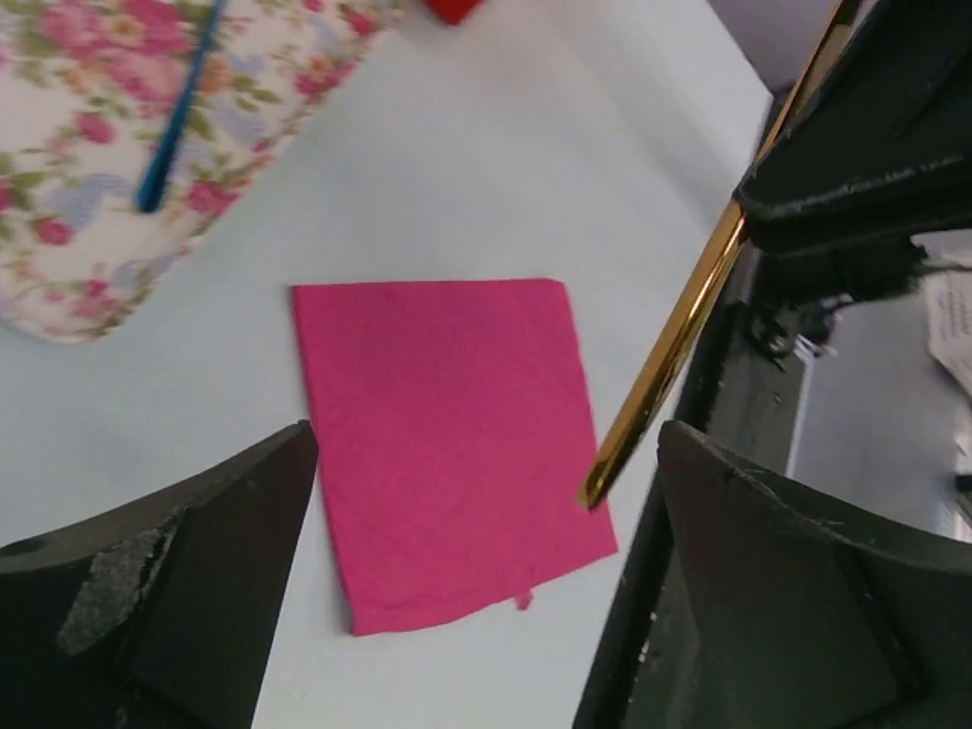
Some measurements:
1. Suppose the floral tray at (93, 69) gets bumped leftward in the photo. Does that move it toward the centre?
no
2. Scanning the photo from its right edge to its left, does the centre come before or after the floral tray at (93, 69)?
before
